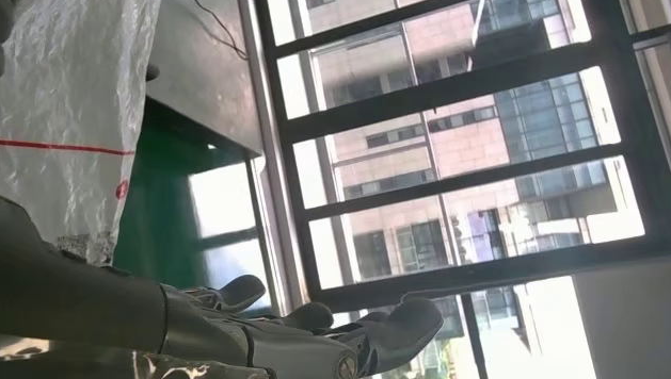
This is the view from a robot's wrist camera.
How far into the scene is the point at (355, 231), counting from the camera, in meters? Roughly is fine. I'd estimate 3.30 meters.
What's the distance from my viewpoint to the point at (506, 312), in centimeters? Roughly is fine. Maybe 301 centimeters.
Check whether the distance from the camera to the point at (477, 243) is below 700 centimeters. Yep
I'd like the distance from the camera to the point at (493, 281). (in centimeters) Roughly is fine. The camera is 296 centimeters from the point at (493, 281).
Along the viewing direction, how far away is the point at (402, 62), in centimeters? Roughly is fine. About 326 centimeters from the camera.
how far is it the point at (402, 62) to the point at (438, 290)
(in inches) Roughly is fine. They're about 63 inches apart.
